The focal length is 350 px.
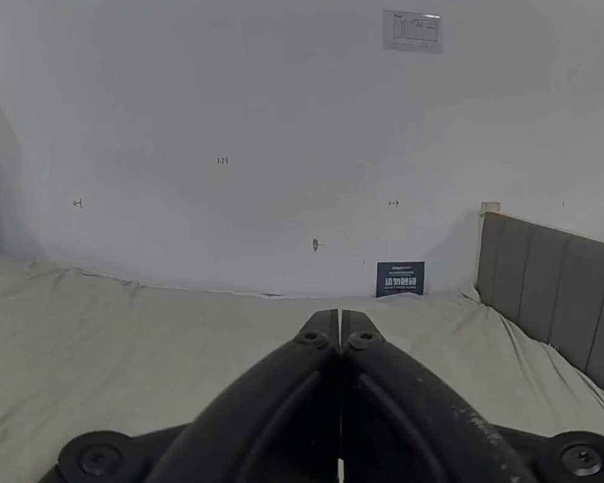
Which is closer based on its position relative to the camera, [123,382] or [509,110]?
[123,382]

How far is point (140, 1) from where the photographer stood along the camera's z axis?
1.075 meters

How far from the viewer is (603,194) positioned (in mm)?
1128

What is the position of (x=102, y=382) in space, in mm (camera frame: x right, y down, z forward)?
(-408, 305, 620)

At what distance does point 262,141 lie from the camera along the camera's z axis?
1169mm

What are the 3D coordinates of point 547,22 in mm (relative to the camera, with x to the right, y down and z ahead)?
(1022, -869, 989)

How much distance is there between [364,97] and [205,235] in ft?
2.472

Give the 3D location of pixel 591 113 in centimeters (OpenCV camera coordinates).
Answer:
(123.6, -48.5, 105.9)

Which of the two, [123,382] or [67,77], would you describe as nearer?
[123,382]

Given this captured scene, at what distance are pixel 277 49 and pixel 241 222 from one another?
0.630 m

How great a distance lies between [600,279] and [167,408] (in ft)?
2.760

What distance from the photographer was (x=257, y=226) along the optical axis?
1.231 meters

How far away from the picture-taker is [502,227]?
949mm

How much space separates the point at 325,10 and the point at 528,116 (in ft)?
2.918

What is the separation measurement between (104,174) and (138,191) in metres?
0.174

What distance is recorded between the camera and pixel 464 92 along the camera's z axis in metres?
1.087

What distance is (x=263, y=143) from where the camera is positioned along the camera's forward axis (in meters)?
1.170

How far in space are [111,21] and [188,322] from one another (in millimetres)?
1197

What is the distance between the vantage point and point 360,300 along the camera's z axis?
46.67 inches

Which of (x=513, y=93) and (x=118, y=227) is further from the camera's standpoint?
(x=118, y=227)

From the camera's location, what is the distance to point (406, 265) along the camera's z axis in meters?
1.231
